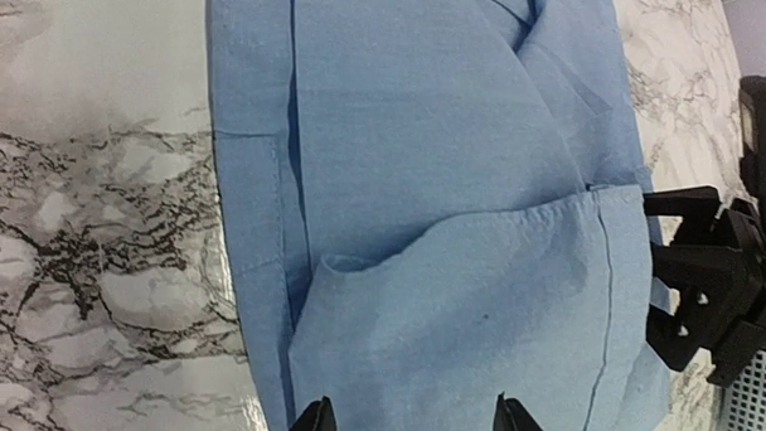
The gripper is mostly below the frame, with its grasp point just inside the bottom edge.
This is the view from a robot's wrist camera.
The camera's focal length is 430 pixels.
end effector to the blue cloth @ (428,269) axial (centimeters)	6.6
